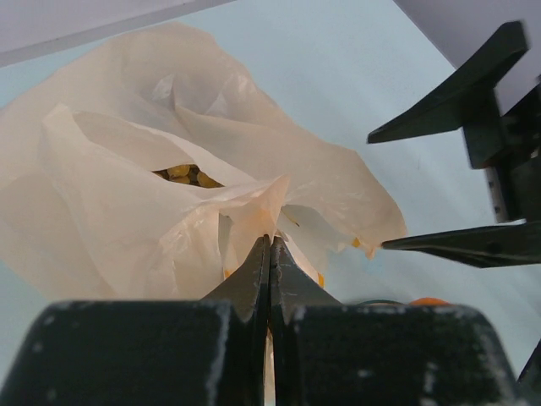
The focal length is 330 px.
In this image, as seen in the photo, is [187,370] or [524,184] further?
[524,184]

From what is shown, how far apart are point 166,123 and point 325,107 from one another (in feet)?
0.805

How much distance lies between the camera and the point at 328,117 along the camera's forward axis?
502 mm

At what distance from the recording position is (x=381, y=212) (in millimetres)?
313

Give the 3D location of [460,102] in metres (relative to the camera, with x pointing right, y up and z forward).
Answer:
(0.132, 0.073, 0.232)

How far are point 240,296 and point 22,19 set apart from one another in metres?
0.485

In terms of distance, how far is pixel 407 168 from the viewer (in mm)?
512

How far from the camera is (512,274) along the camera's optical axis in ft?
1.634

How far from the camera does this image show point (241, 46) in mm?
503

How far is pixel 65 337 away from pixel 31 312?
0.355m

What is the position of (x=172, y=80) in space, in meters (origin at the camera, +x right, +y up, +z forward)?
(-0.116, 0.144, 0.380)

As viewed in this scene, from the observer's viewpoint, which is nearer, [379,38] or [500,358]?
[500,358]

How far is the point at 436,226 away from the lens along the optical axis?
0.489 metres

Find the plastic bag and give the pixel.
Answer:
(128, 194)

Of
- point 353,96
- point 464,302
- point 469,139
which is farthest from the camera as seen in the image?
point 353,96

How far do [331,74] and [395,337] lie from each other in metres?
0.561

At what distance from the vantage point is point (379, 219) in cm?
31.2

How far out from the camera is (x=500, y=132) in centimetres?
21.7
